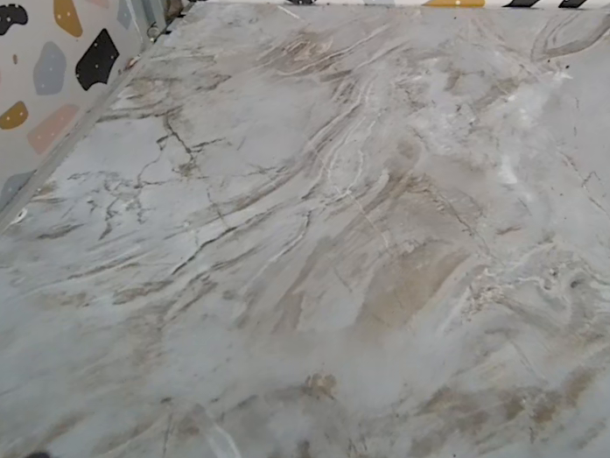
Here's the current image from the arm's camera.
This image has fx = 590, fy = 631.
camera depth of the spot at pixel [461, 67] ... 378 millimeters.
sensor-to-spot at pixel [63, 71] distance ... 462 millimeters.
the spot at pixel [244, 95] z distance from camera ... 390 millimeters.
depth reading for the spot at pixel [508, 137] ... 323 millimeters.
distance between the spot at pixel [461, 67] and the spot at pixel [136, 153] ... 215 millimeters.
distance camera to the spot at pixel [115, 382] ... 253 millimeters.
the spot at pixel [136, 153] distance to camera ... 363 millimeters.
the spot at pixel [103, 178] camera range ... 349 millimeters.
